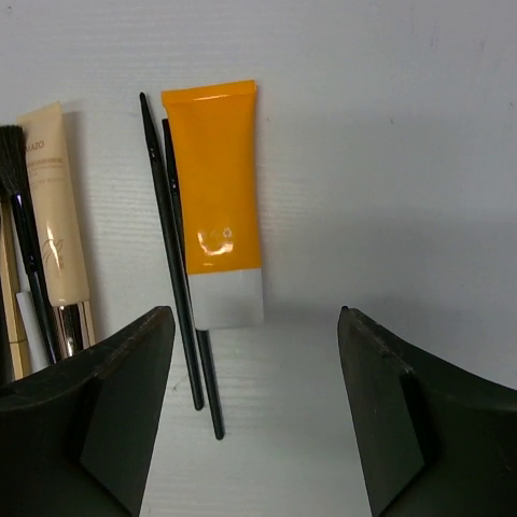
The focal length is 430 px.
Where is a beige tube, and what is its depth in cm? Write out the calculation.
Position in the image: (43, 124)
Endpoints: (38, 233), (77, 226)
Size in the image = √((77 - 38)² + (233 - 226)²) = 40 px
True size ≈ 1.9 cm
Distance = focal length × true size / size in the image = 430 × 1.9 / 40 = 20.4 cm
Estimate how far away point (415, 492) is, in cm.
7.6
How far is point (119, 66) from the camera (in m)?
0.210
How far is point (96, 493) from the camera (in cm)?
8.1
